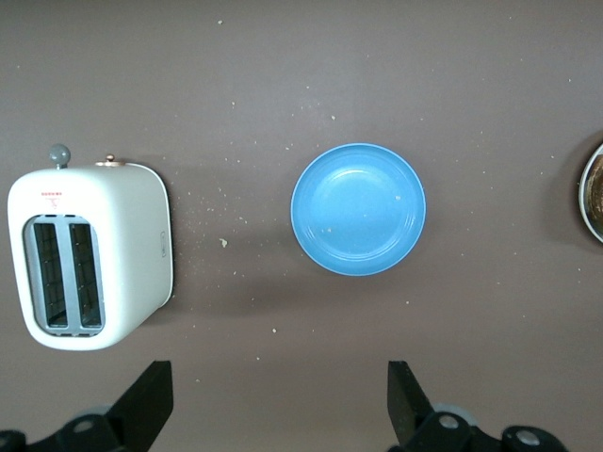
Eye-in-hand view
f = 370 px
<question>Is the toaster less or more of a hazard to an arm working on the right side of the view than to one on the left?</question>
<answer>Less</answer>
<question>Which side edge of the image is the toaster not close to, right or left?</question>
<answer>Right</answer>
